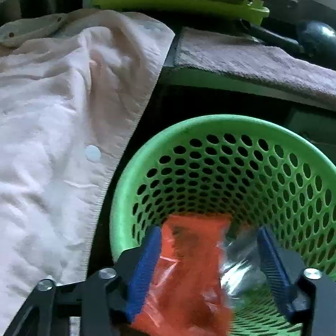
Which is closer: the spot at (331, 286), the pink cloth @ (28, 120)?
the spot at (331, 286)

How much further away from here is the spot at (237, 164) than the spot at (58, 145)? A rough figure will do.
~104 mm

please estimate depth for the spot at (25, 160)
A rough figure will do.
~173 mm

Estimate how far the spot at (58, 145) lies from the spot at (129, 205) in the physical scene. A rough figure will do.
~94 mm

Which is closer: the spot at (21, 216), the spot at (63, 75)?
the spot at (21, 216)

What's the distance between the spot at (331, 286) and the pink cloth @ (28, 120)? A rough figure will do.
~271 mm

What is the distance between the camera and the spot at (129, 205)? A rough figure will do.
~198 mm

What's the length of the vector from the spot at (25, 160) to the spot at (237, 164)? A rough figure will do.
~266 mm

